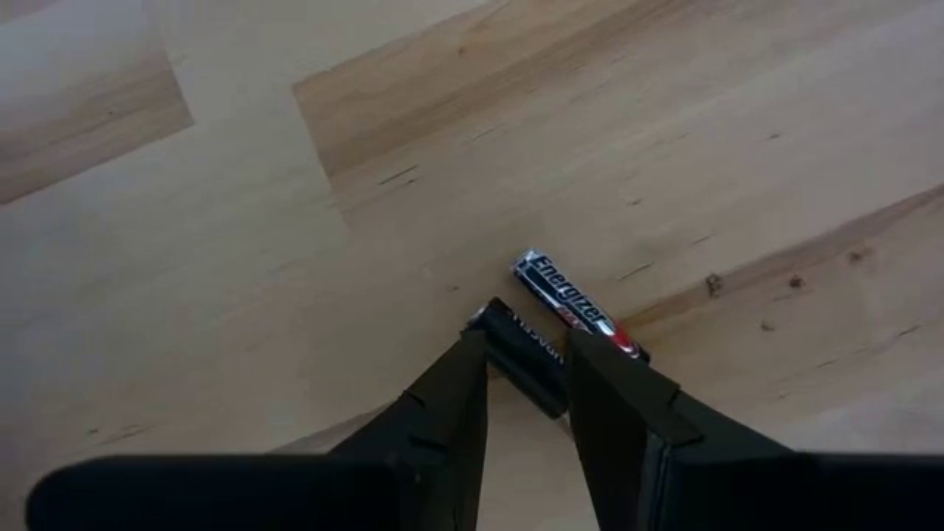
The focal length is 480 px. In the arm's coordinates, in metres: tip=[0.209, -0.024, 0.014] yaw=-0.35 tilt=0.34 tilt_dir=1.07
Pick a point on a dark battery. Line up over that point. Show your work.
Dark battery: at (519, 351)
Spot straight below the gripper: (511, 342)
Error right in the picture ≈ 0.003 m
Error up in the picture ≈ -0.002 m
Picture right, in the arm's axes = (cos(yaw), sin(yaw)) = (cos(-0.35), sin(-0.35)) = (0.939, -0.343)
Picture up, in the arm's axes = (-sin(yaw), cos(yaw)) = (0.343, 0.939)
Move = error right × picture right + error up × picture up = 0.003 × (0.939, -0.343) + (-0.002) × (0.343, 0.939) = (0.002, -0.003) m
Goal = tip + move = (0.209, -0.024) + (0.002, -0.003) = (0.211, -0.027) m
Length of the move = √(0.002² + (-0.003)²) = 0.004 m
Lined up before moving (within 0.02 m)? 0.004 < 0.02, so yes
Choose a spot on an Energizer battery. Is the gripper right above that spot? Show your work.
Energizer battery: at (581, 307)
Spot straight below the gripper: (511, 342)
Error right in the picture ≈ 0.019 m
Error up in the picture ≈ 0.010 m
Picture right, in the arm's axes = (cos(yaw), sin(yaw)) = (cos(-0.35), sin(-0.35)) = (0.939, -0.343)
Picture up, in the arm's axes = (-sin(yaw), cos(yaw)) = (0.343, 0.939)
Move = error right × picture right + error up × picture up = 0.019 × (0.939, -0.343) + 0.010 × (0.343, 0.939) = (0.021, 0.003) m
Goal = tip + move = (0.209, -0.024) + (0.021, 0.003) = (0.230, -0.021) m
Length of the move = √(0.021² + 0.003²) = 0.021 m
Lined up (within 0.02 m)? 0.021 ≥ 0.02, so no
